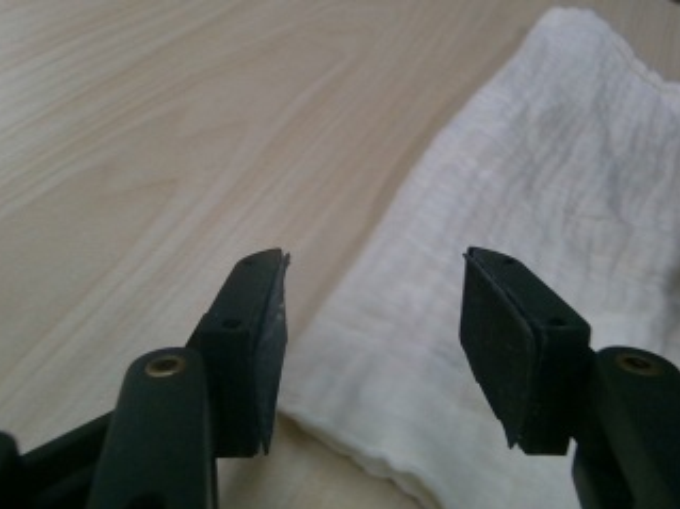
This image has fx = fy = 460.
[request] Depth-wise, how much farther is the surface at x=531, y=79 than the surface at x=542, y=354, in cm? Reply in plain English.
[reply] Measured from the camera, the surface at x=531, y=79 sits behind the surface at x=542, y=354 by 18.4 centimeters.
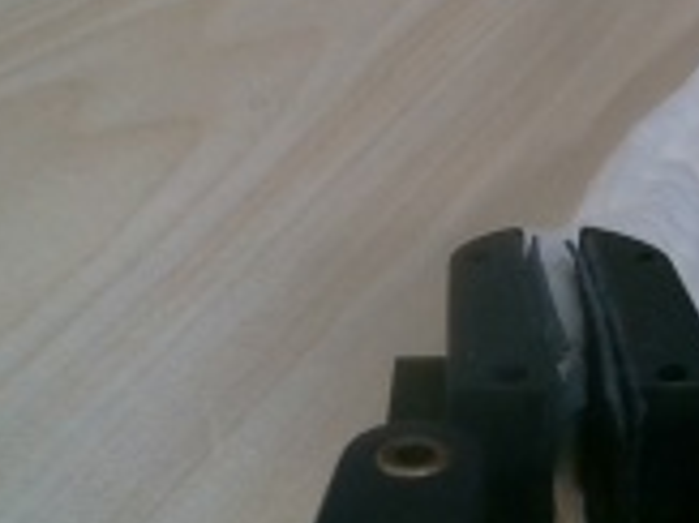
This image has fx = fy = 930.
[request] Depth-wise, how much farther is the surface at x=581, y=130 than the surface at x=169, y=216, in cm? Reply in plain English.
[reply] Measured from the camera, the surface at x=581, y=130 sits behind the surface at x=169, y=216 by 4.4 centimeters.
